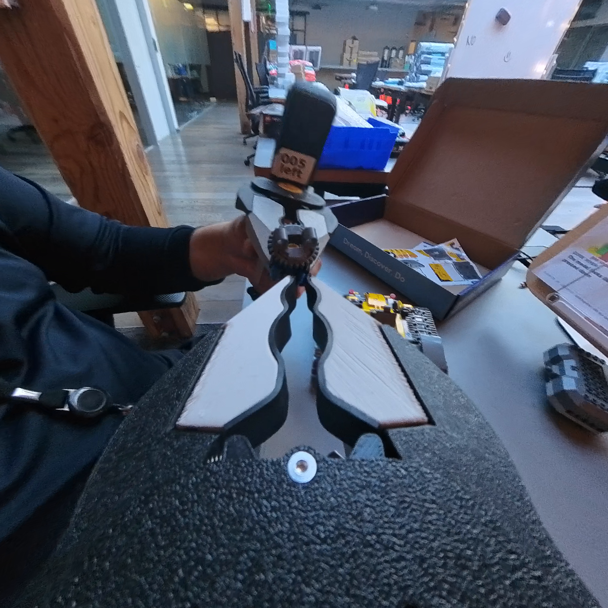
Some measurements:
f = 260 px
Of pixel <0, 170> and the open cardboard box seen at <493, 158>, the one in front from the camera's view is pixel <0, 170>.
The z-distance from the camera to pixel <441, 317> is 398mm.
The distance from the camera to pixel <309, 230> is 140mm.
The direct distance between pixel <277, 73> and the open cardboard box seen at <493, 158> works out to 4286mm.
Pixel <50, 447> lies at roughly 211mm from the camera.
